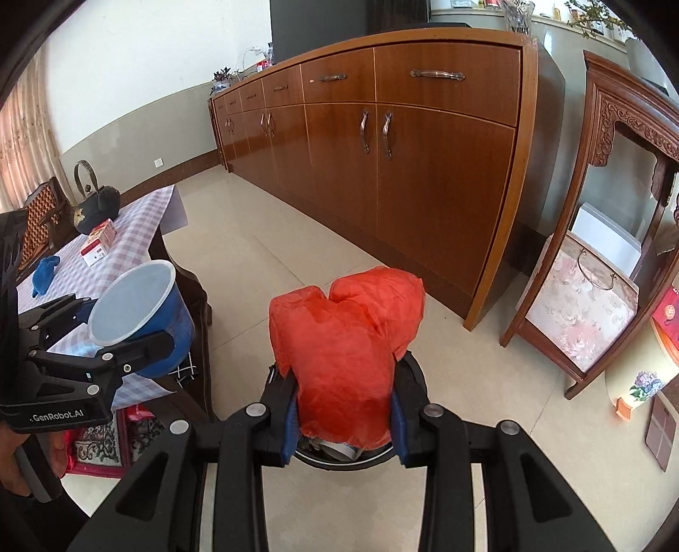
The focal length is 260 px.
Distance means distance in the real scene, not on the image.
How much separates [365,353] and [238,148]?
1970mm

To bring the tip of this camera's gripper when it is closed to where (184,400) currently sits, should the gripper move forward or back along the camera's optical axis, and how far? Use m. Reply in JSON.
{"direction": "forward", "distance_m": 0.258}

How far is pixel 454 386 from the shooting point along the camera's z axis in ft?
1.923

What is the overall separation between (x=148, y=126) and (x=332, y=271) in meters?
2.533

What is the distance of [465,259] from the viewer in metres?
0.614

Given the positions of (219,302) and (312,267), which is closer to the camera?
(219,302)

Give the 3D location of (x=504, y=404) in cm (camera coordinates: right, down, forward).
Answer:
(41.2, 28.3, 52.7)

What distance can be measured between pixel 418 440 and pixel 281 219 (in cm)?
129.4

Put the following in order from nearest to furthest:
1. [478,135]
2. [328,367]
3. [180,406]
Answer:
[328,367] → [180,406] → [478,135]

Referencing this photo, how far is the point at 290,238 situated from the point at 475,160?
0.830 meters

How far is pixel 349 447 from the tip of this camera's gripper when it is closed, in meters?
0.359

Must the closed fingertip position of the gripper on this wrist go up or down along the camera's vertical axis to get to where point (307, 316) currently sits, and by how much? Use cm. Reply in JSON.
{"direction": "up", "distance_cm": 2.7}

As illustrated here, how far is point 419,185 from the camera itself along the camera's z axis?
0.610 meters

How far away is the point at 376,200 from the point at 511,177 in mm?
445

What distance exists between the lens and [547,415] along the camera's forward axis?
47.4 cm

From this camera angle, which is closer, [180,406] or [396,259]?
[180,406]

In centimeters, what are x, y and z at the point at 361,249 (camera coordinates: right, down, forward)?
(7.5, -16.8, 100.4)

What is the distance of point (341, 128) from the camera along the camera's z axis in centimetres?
71.0

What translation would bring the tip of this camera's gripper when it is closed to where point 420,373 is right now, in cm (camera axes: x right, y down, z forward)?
(12.1, 8.9, 25.1)

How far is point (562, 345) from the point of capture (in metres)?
0.491

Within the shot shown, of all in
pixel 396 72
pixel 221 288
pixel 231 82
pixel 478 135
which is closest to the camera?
pixel 478 135

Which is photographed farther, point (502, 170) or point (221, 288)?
point (221, 288)

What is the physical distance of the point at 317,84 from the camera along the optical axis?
67.0 centimetres

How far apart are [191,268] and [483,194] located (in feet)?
3.690

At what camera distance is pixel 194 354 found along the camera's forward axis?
582 mm

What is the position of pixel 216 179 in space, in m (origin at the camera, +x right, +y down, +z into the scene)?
(-1.112, -0.993, 1.947)

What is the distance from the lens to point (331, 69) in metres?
0.587
